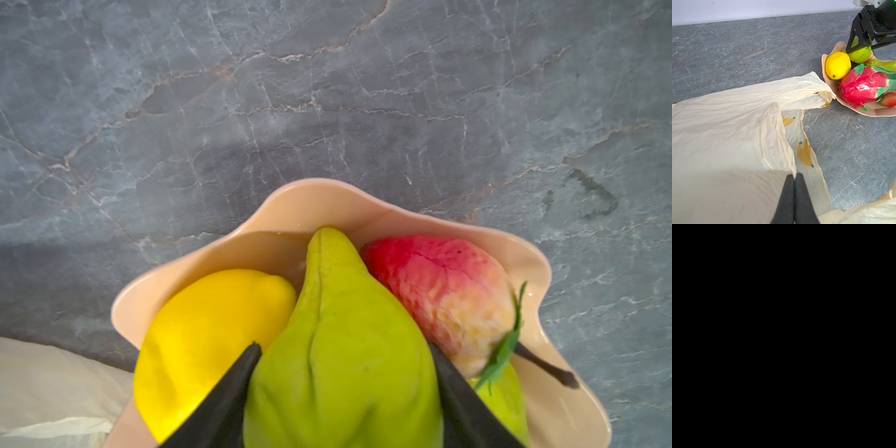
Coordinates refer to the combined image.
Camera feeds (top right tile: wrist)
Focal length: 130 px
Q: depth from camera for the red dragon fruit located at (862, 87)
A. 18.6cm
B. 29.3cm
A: B
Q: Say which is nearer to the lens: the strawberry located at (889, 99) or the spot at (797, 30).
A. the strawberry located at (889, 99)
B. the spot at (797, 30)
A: A
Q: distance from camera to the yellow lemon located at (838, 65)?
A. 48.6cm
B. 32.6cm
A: B
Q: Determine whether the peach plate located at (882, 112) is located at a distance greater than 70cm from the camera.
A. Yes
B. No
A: B
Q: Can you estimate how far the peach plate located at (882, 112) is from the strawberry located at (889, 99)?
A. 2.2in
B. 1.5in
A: B
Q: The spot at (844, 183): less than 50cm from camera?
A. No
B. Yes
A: B
